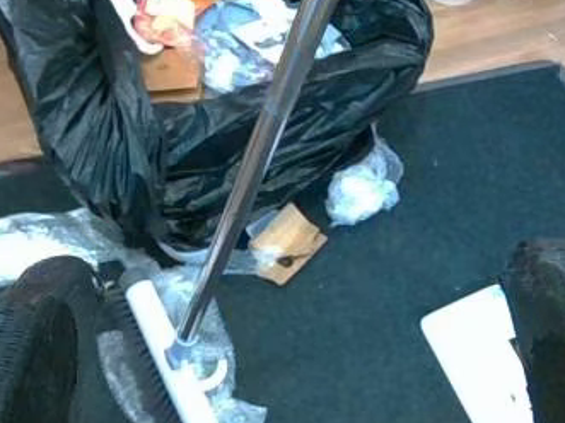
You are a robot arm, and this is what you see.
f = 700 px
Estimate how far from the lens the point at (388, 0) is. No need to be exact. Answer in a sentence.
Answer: I'd estimate 83 cm.
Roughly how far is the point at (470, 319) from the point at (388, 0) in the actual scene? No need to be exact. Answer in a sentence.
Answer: It comes to 41 cm.
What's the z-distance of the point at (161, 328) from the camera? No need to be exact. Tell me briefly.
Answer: About 74 cm from the camera.
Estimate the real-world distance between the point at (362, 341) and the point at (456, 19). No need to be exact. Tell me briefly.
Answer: Roughly 56 cm in a straight line.
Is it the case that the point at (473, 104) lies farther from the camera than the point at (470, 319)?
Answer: Yes
